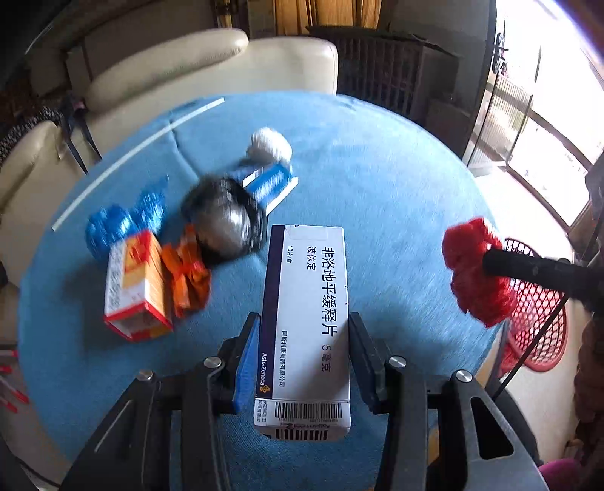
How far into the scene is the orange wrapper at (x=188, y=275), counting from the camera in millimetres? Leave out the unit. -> 172
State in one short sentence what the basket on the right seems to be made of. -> It seems to be made of plastic.
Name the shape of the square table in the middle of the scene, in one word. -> Round
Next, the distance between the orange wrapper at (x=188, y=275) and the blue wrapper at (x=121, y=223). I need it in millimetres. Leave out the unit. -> 102
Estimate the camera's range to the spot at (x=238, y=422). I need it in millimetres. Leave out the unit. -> 130
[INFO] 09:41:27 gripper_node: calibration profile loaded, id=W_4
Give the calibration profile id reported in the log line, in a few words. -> The id is W_4
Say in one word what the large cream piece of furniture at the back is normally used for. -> Sitting
